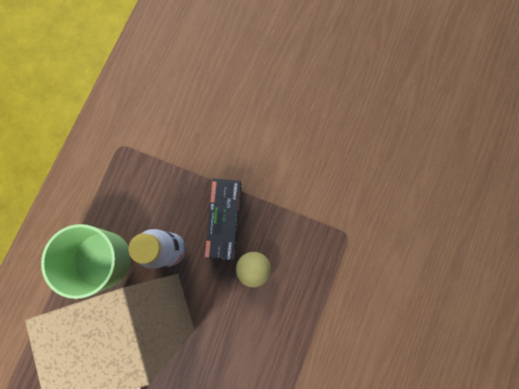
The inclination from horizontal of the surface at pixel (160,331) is 90 deg.
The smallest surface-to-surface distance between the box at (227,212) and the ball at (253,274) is 0.2 inches.
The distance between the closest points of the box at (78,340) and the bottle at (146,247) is 0.5 inches.
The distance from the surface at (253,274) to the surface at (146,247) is 5.3 inches.
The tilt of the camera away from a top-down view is 8 deg.
